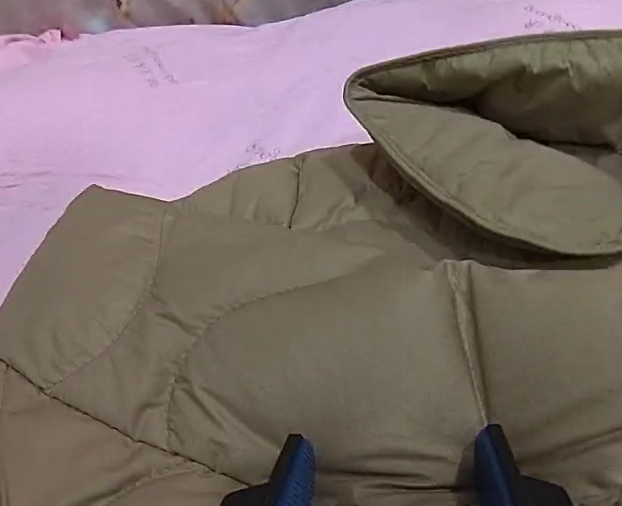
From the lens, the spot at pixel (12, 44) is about 53.8 cm away.
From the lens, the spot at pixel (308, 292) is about 13.5 cm away.
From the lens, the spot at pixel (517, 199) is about 15.0 cm away.
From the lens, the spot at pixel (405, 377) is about 11.3 cm away.
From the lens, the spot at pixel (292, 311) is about 13.0 cm away.
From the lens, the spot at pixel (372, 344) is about 11.8 cm away.
